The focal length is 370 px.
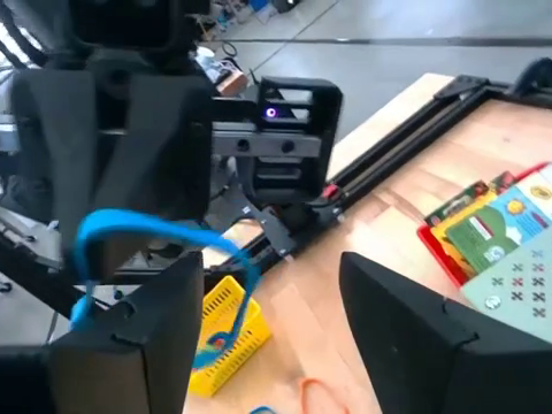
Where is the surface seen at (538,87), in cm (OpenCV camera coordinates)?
(37.7, -17.2, 57.2)

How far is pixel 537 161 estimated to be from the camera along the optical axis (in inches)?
19.61

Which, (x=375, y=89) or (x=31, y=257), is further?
(x=375, y=89)

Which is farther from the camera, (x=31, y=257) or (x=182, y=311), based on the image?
(x=31, y=257)

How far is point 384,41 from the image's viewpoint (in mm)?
3207

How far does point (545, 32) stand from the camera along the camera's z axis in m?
2.113

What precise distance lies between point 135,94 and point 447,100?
65.9cm

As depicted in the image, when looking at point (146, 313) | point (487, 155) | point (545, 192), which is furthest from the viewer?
point (487, 155)

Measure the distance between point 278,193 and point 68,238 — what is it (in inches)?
4.26

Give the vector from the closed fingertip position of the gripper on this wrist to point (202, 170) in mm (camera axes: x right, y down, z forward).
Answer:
(-29, -32, 35)

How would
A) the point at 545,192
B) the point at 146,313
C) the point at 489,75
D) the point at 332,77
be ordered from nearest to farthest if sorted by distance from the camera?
the point at 146,313 < the point at 545,192 < the point at 489,75 < the point at 332,77

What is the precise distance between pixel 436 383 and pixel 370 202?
1.850 feet

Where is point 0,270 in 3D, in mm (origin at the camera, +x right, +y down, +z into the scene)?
(-385, 89, 485)

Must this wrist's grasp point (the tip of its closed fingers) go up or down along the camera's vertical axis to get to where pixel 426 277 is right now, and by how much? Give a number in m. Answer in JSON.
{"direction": "down", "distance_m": 0.067}

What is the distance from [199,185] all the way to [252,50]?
16.790 feet

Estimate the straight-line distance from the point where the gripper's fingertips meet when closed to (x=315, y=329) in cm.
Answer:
41.7

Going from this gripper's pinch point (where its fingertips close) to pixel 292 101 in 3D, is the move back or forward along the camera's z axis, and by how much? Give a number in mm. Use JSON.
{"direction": "forward", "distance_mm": 54}

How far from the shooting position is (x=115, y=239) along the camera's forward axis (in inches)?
3.44

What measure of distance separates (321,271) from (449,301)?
1.626 ft

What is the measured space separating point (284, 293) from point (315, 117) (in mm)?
442

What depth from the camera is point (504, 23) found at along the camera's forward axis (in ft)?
7.870

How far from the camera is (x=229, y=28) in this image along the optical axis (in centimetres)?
578.6

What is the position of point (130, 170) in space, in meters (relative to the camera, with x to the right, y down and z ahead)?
(-0.043, -0.011, 0.106)

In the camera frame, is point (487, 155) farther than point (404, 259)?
Yes

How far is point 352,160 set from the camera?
0.722m

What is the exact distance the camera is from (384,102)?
98.26 inches

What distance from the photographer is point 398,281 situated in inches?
3.46
